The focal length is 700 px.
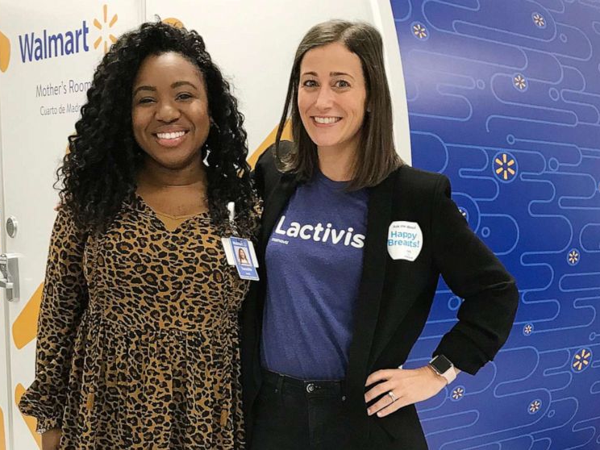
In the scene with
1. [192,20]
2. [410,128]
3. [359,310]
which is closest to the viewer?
[359,310]

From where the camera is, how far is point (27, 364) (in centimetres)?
290

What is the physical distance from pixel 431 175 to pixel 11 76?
2084mm

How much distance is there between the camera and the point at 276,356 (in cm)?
151

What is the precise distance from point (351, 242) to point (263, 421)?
0.44 metres

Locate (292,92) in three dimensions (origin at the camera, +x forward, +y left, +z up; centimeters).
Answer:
(157, 2, 30)

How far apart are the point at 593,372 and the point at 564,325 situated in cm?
27

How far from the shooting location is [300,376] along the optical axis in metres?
1.47

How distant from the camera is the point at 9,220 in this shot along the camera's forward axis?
9.65 feet

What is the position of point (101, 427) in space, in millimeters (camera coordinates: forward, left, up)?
(1571, 436, -444)

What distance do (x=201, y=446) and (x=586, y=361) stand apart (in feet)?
4.40

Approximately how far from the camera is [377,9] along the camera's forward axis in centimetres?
170

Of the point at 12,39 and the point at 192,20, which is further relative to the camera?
the point at 12,39

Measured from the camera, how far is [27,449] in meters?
2.93

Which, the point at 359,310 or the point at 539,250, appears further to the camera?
the point at 539,250

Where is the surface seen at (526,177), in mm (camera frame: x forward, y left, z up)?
(1971, -644, 137)

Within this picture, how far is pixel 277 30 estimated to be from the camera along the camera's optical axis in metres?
1.87

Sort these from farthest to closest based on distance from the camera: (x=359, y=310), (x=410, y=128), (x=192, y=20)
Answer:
(x=192, y=20) > (x=410, y=128) > (x=359, y=310)

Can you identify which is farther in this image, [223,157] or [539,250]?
[539,250]

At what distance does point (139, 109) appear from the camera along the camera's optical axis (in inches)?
60.9

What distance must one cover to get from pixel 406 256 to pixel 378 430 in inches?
14.6

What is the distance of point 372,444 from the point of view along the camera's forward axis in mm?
1462

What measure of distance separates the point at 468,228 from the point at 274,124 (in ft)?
2.18
